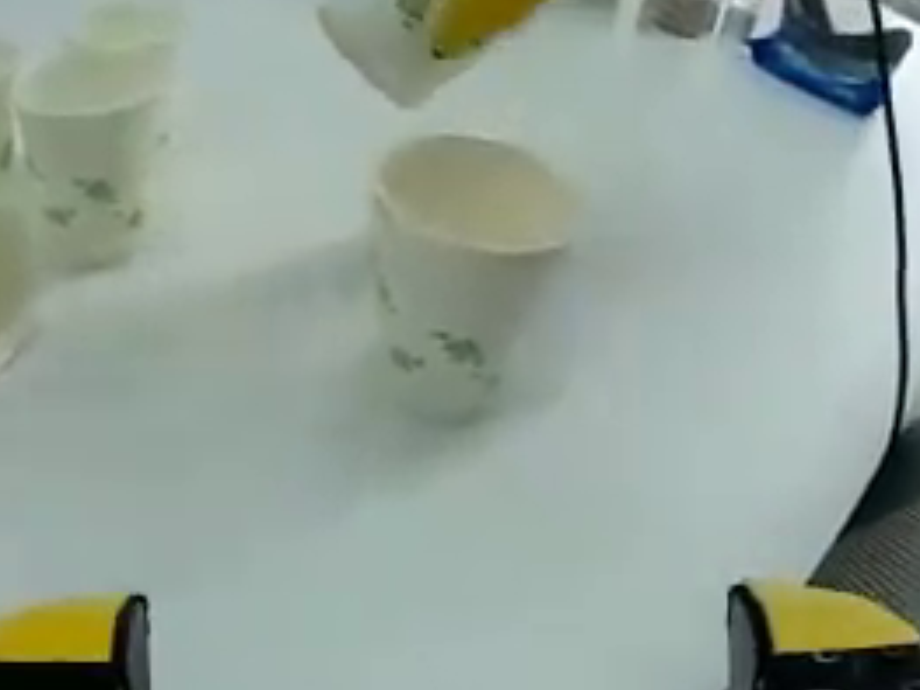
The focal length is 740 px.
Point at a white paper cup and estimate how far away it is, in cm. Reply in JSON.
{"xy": [442, 306], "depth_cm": 24.9}
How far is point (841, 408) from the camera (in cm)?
32.3
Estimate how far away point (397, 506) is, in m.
0.25
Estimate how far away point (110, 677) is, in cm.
7.8
